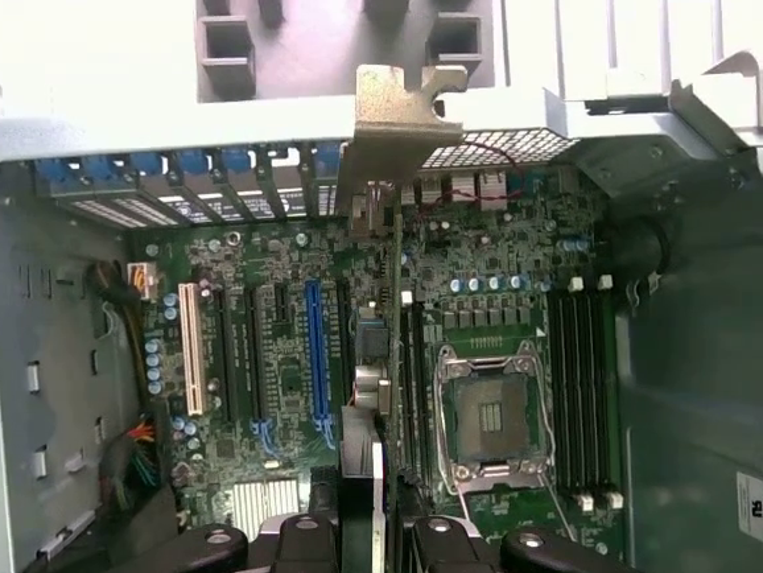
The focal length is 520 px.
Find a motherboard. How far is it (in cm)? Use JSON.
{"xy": [265, 316], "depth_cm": 35.1}
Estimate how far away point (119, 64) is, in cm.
36.1
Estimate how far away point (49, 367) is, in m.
0.244
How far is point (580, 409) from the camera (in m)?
0.357
